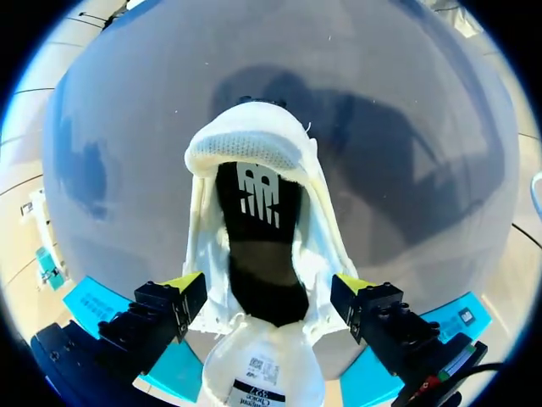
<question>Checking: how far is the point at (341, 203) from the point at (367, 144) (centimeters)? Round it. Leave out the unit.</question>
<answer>7</answer>
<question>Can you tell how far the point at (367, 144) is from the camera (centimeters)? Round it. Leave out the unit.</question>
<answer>15</answer>
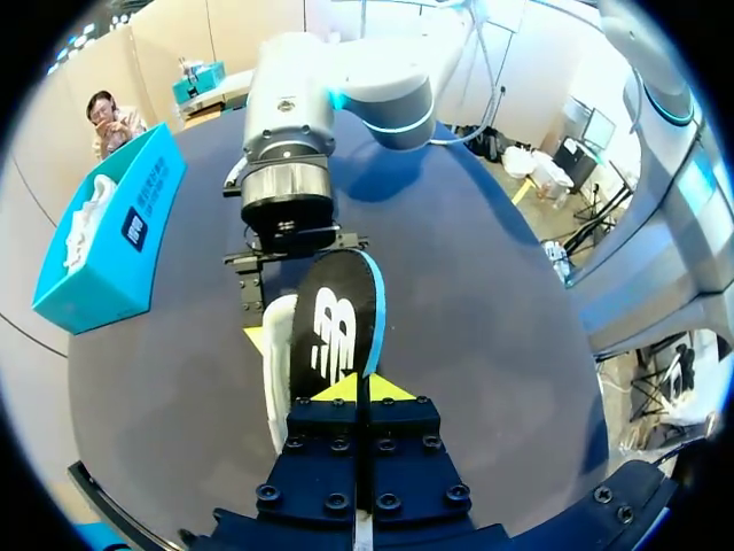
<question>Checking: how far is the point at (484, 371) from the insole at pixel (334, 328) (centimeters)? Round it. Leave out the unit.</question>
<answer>22</answer>
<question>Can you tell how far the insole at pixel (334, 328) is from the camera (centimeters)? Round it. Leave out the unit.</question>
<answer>12</answer>
